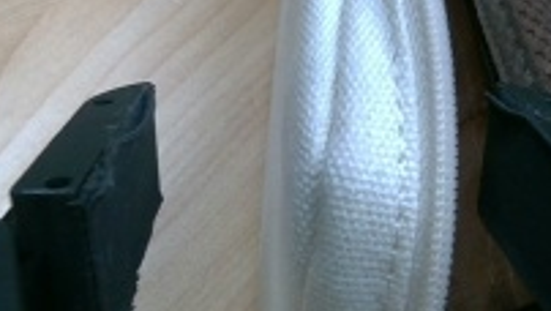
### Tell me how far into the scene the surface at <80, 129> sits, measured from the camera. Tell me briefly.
Around 0.090 m.

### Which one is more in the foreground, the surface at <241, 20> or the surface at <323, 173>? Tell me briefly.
Closer: the surface at <323, 173>

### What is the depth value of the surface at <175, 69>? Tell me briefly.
0.198 m.

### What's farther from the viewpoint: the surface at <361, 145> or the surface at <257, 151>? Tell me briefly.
The farther one is the surface at <257, 151>.

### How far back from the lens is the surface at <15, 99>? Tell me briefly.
Estimated at 0.176 m.

